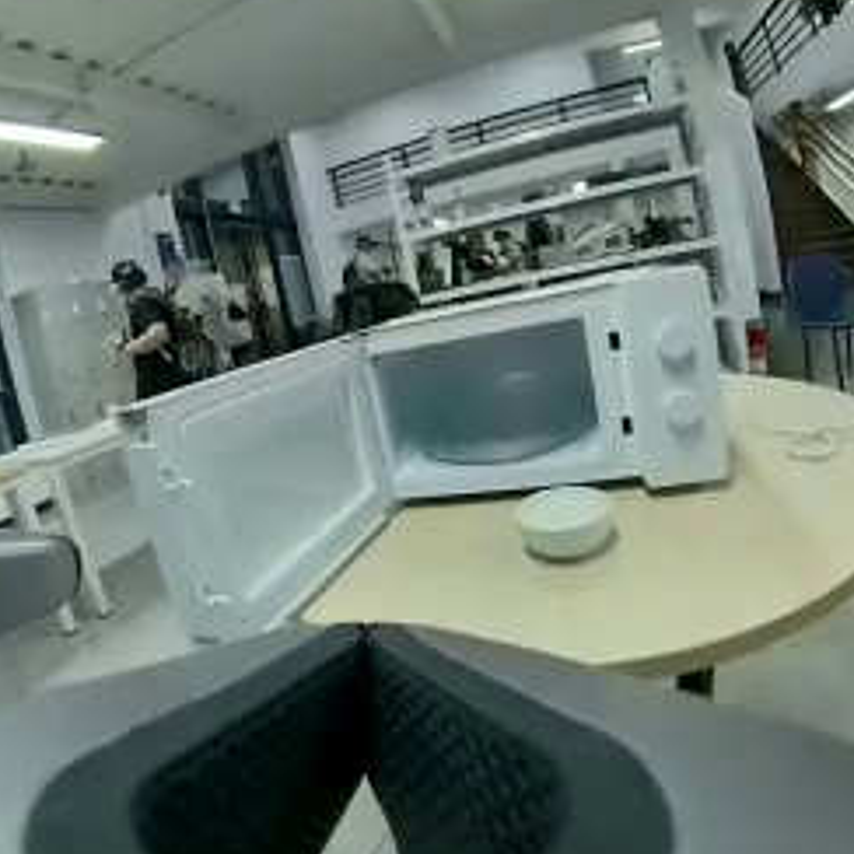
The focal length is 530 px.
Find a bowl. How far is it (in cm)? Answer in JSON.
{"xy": [572, 530], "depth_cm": 48.5}
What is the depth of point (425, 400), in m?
0.827
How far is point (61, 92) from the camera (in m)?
2.658
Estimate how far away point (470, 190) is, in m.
3.529
